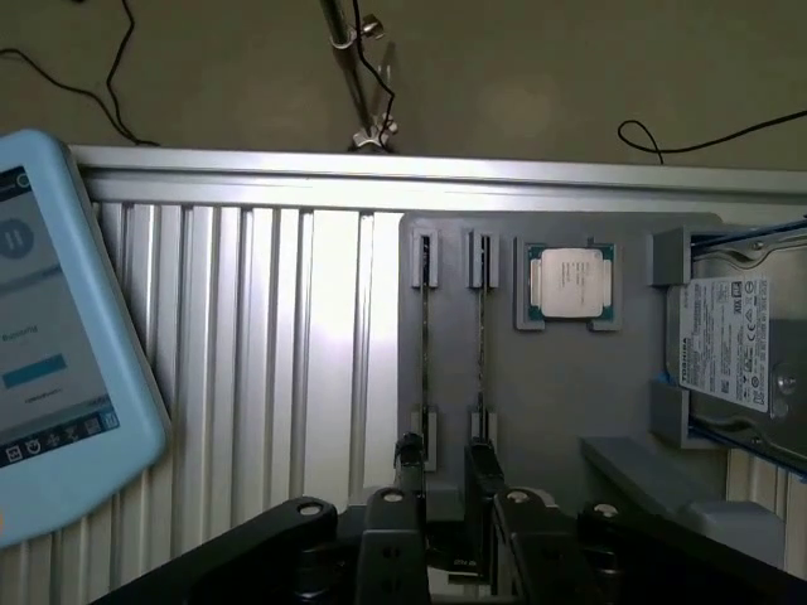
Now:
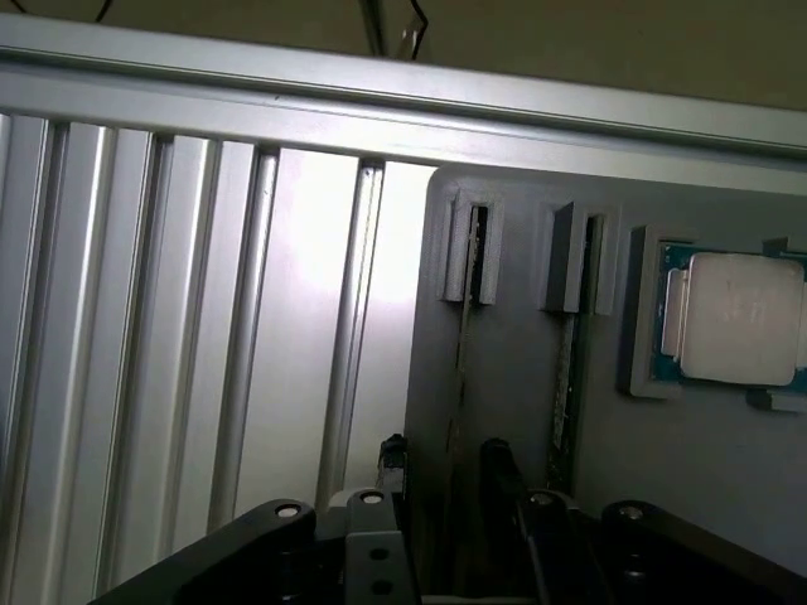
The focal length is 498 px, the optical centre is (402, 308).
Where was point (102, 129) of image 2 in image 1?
[211, 208]
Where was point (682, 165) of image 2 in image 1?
[540, 199]
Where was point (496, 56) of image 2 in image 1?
[460, 73]
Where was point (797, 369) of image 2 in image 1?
[604, 307]
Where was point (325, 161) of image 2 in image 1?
[340, 215]
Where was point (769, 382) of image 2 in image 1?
[590, 315]
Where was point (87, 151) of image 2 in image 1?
[204, 223]
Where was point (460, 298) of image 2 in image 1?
[419, 284]
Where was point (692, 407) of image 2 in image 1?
[554, 333]
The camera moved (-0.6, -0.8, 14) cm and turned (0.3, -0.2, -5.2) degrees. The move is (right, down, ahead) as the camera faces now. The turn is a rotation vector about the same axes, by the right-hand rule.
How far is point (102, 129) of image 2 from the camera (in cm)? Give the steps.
Same point in image 1: (211, 208)
Lens distortion: small
Without the rotation = (211, 208) rotated by (-0.3, 0.2, 5.2) degrees = (223, 194)
Disparity in x = 223 - 102 = 121 px
Pixels from centre = 223 - 402 = -179 px
Depth = (focal length × move right - pixels from centre × move ahead) / disparity = (498 × (-0.6) - (-179) × 14) / 121 = (-298.8 - (-2506)) / 121 = 2207.2 / 121 = 18.2 cm
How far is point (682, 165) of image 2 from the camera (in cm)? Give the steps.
Same point in image 1: (540, 199)
Lens distortion: small
Without the rotation = (540, 199) rotated by (-0.3, 0.2, 5.2) degrees = (551, 215)
Disparity in x = 551 - 682 = -131 px
Pixels from centre = 551 - 402 = 149 px
Depth = (focal length × move right - pixels from centre × move ahead) / disparity = (498 × (-0.6) - 149 × 14) / (-131) = (-298.8 - 2086) / (-131) = -2384.8 / (-131) = 18.2 cm
